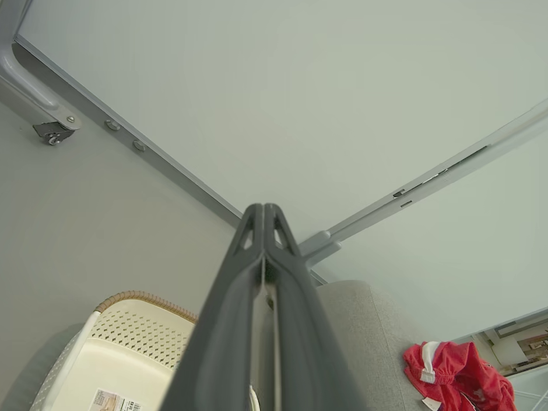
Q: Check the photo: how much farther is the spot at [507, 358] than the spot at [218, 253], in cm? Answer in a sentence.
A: The depth of the spot at [507, 358] exceeds that of the spot at [218, 253] by 302.2 centimetres.
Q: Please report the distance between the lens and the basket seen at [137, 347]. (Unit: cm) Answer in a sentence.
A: The camera sees the basket seen at [137, 347] at a depth of 45.8 centimetres.
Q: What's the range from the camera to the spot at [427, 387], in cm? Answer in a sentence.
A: Along the camera's viewing axis, the spot at [427, 387] is 52.1 centimetres out.
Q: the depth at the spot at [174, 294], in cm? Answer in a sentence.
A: Looking through the camera, the spot at [174, 294] is about 61.6 centimetres away.
